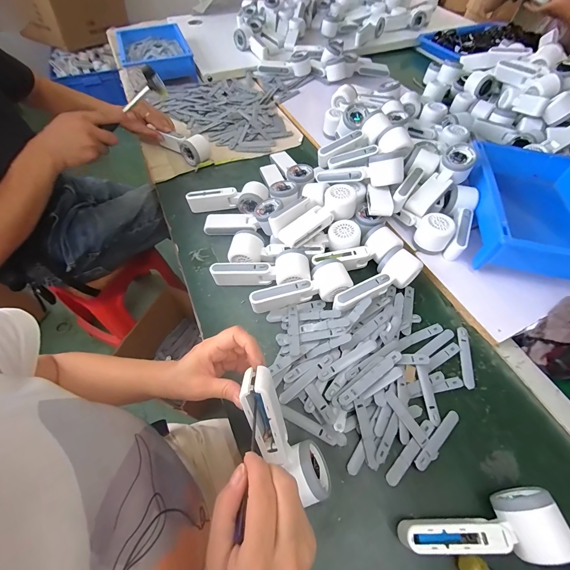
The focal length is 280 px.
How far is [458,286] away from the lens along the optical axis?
1.616 feet

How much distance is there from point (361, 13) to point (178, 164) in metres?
1.16

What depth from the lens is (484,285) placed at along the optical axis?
49.0 cm

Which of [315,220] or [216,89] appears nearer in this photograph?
[315,220]

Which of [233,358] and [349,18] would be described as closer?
[233,358]

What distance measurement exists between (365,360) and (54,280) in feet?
2.66

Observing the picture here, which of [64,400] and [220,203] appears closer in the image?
[64,400]

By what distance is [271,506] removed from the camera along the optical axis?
19.1cm

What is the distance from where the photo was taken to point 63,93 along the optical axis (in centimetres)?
73.6

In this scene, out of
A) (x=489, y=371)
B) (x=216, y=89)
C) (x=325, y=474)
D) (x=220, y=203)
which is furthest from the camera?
(x=216, y=89)

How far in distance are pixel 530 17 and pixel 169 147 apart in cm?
158.6

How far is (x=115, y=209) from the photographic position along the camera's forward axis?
2.487ft

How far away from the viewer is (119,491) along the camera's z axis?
0.23 m

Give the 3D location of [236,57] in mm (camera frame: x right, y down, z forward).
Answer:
(-175, -822, 1025)

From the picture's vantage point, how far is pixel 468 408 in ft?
1.29

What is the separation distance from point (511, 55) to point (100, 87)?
6.985ft

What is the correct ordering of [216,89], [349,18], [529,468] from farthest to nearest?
[349,18], [216,89], [529,468]

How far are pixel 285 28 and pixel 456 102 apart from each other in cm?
70.0

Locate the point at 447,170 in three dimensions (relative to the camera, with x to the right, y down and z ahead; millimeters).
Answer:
(313, -221, 548)

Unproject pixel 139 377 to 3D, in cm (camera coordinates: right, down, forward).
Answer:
(-16.6, 10.6, 32.4)

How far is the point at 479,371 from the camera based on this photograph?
0.42 metres

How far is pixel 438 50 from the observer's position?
3.529 ft

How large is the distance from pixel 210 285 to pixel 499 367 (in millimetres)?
480
